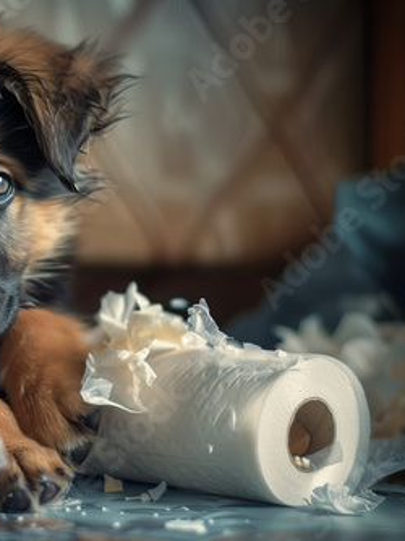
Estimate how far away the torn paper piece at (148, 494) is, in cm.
112.4
